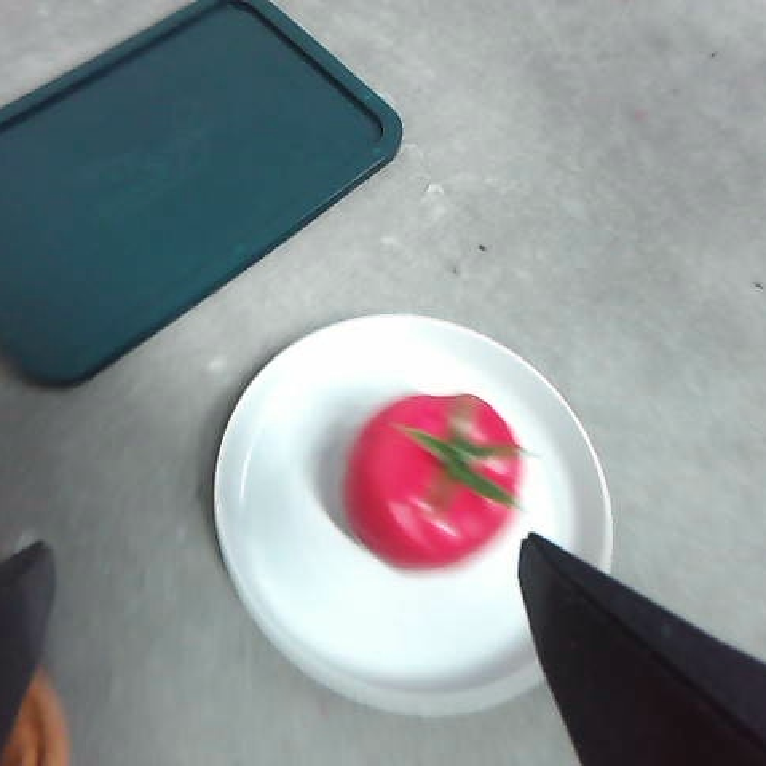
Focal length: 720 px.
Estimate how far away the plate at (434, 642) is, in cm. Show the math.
Real span ~ 18.7 cm
Opposite edges: (307, 674), (507, 349)
Span in pixels = sqrt((507 - 307)**2 + (674 - 349)**2) = 382 px
Distance = focal length * real span / span in pixels = 720 * 18.7 / 382 = 35.2 cm
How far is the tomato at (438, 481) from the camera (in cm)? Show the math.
Real span ~ 7.3 cm
Opposite edges: (345, 481), (519, 481)
Span in pixels = 519 - 345 = 174 px
Distance = focal length * real span / span in pixels = 720 * 7.3 / 174 = 30.2 cm
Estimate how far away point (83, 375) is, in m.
0.361
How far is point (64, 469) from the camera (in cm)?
34.5
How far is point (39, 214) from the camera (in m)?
0.396
